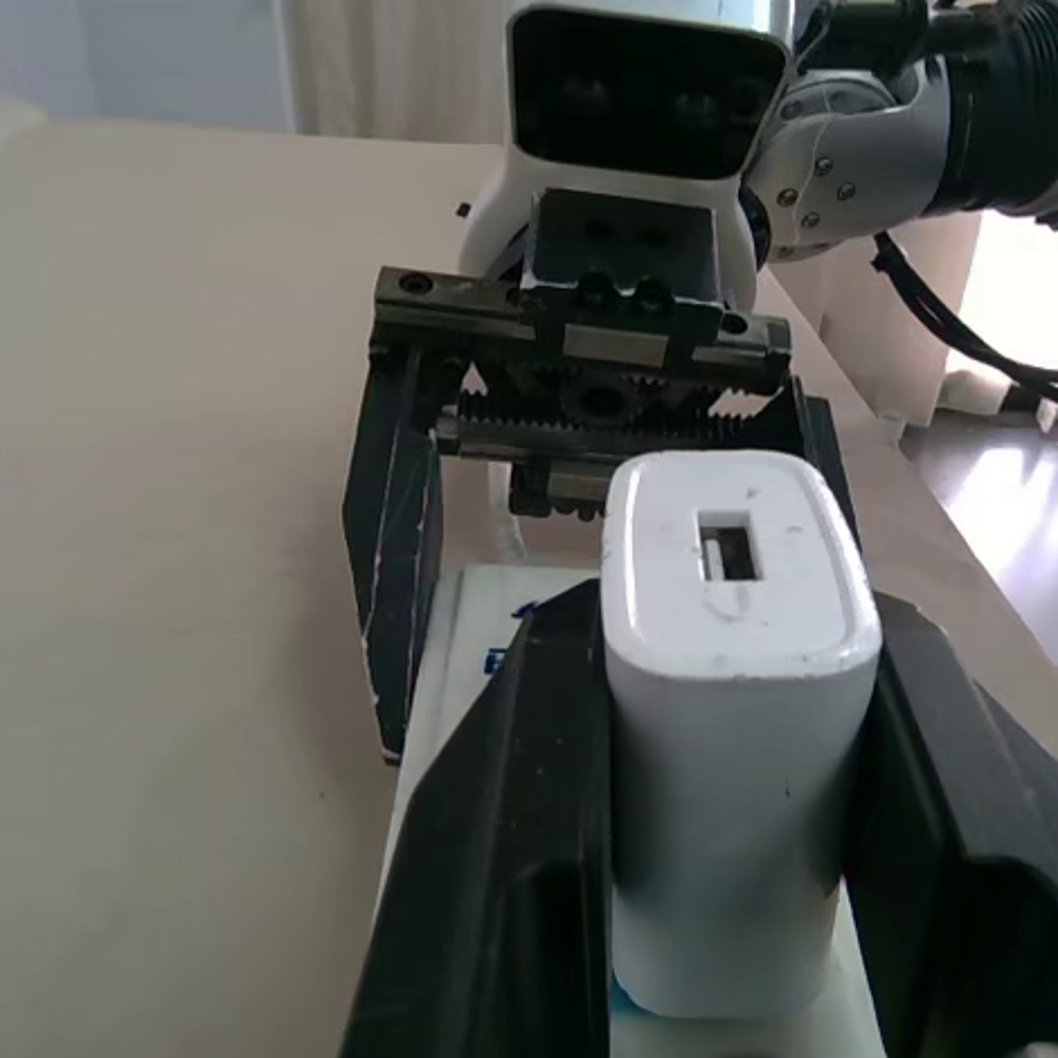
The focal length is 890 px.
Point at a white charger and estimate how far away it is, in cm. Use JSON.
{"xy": [723, 674], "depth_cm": 6.6}
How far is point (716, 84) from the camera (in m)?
0.13
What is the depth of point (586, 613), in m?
0.08
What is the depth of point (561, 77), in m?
0.14
